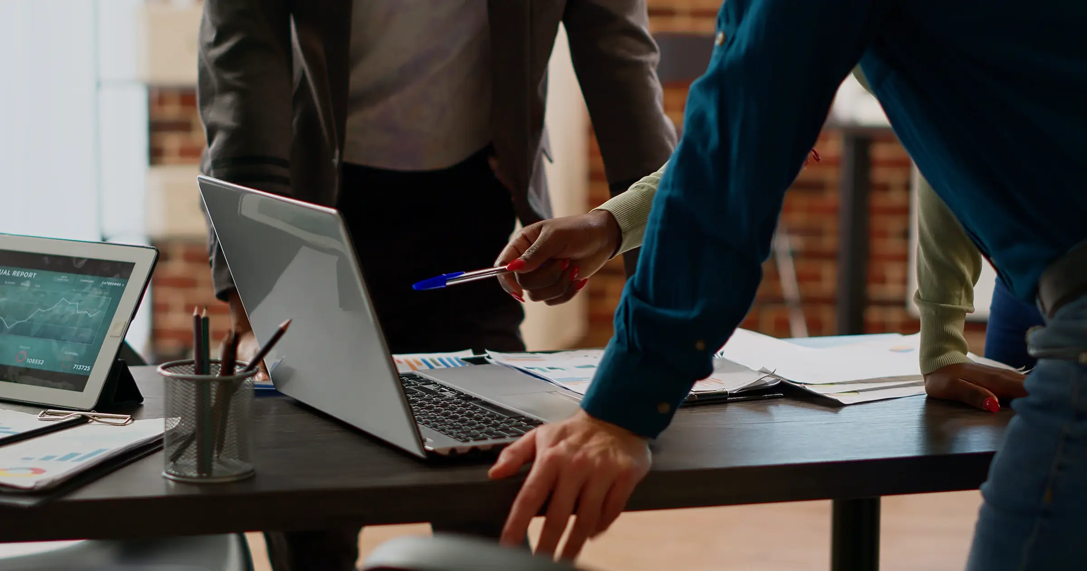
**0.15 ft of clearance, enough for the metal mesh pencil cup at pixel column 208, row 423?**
no

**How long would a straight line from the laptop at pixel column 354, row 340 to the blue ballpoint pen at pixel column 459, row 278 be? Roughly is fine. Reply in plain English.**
The distance of the laptop at pixel column 354, row 340 from the blue ballpoint pen at pixel column 459, row 278 is about 1 ft.

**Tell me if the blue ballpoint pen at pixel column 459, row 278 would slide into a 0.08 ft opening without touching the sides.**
yes

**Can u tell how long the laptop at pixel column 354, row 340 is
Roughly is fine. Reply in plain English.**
At its longest, the laptop at pixel column 354, row 340 measures roughly 1 ft.

